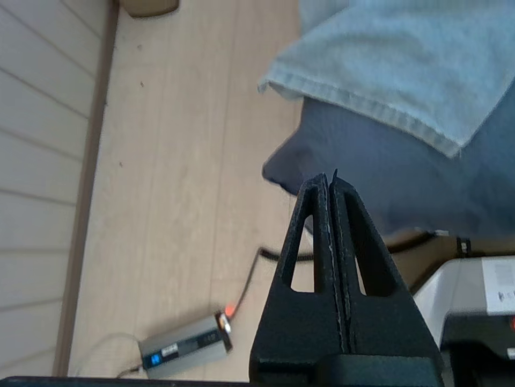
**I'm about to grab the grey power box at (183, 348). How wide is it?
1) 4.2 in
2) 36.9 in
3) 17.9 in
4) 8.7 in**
1)

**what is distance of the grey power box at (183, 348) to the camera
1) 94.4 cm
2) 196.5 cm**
1)

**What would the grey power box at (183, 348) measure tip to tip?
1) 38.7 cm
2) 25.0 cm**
2)

